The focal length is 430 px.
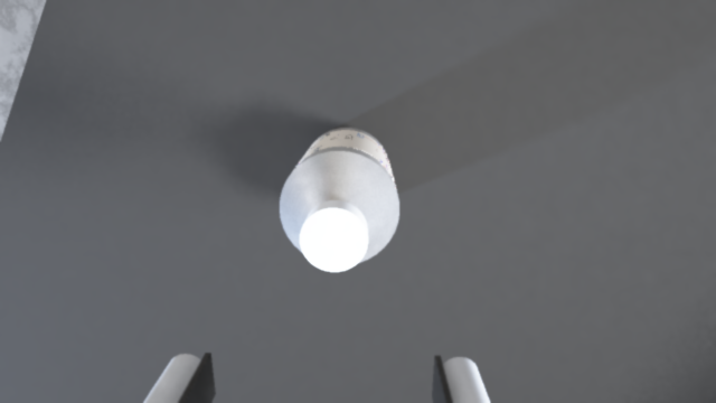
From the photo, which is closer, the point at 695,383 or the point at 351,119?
the point at 351,119

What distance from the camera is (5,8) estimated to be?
34.94 inches

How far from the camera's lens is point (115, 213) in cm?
34.5

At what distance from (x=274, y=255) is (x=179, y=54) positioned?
0.545ft

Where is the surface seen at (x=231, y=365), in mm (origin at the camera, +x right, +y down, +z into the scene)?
(-112, 145, 384)

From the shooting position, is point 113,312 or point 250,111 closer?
point 250,111

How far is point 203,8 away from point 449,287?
0.919 feet

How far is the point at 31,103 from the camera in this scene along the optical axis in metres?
0.321

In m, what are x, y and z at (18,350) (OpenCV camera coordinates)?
(-0.299, 0.132, 0.383)

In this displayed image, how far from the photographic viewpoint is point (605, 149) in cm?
32.4

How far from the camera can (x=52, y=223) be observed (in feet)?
1.142

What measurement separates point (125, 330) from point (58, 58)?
224mm

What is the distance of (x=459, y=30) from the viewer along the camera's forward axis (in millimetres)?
302

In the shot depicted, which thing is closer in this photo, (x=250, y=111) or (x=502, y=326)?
(x=250, y=111)

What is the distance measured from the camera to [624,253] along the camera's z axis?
1.140 feet

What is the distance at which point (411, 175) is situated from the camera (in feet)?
1.089

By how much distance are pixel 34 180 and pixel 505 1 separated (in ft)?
1.230
